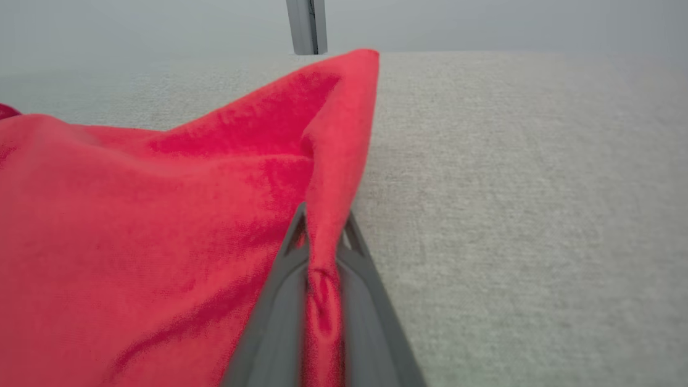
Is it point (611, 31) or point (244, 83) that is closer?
point (244, 83)

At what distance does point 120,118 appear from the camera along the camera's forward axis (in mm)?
193

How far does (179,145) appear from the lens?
0.477 ft

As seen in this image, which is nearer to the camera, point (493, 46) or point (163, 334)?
point (163, 334)

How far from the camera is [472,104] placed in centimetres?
19.3

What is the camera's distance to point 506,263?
0.115 m

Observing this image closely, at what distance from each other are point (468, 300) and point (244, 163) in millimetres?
103

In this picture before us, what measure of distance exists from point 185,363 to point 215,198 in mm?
59

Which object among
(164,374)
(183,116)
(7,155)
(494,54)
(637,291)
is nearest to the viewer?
(164,374)

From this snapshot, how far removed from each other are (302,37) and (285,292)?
1.824 ft

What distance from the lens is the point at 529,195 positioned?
13.8 cm

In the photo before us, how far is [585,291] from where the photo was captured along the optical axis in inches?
4.26

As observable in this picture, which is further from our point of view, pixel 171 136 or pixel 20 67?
pixel 20 67

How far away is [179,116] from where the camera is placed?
190 mm

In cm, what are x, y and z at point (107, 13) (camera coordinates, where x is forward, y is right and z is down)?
(51.2, -43.9, -33.5)

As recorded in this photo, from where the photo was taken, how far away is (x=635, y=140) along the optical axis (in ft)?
0.544

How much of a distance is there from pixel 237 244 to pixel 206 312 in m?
0.025

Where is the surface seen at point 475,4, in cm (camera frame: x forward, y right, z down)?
(47.0, 20.3, -29.4)

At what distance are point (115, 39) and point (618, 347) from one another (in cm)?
78.6

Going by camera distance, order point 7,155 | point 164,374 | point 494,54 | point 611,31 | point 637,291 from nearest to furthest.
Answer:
point 164,374, point 637,291, point 7,155, point 494,54, point 611,31

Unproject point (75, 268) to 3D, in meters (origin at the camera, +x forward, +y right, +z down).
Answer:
(0.104, -0.101, 0.028)

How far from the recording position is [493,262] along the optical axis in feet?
0.380

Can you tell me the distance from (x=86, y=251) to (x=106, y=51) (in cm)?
67.7
